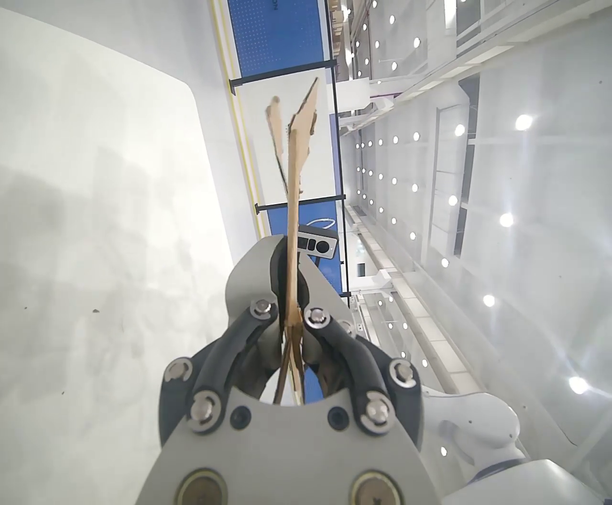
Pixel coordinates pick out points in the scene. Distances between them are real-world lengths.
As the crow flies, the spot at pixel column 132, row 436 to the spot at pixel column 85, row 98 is 14.2 in.
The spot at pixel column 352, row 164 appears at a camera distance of 300.8 in.
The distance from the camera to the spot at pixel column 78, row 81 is 8.1 in.
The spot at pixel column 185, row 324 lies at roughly 14.3 in from the camera.
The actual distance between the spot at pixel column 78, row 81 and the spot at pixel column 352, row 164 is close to 326.6 in.
